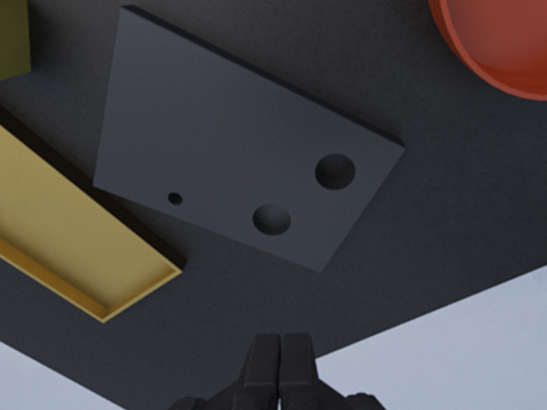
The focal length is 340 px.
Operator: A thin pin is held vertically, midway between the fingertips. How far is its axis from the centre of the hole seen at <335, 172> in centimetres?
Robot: About 2.8 centimetres
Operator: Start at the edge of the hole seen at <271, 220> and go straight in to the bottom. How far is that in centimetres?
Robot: About 0.9 centimetres
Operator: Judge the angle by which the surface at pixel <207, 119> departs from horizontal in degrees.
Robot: About 0 degrees
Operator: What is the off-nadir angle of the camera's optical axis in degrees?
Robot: About 32 degrees
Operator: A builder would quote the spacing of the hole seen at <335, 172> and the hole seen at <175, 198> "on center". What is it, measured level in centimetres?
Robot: About 9.3 centimetres
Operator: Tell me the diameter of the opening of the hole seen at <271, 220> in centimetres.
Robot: About 2.3 centimetres
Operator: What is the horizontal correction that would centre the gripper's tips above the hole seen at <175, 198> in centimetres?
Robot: About 7.1 centimetres
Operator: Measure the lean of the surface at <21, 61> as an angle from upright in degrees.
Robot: About 0 degrees
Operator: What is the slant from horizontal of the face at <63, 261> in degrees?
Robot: About 0 degrees
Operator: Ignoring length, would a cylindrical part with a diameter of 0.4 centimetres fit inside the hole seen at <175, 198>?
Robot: Yes
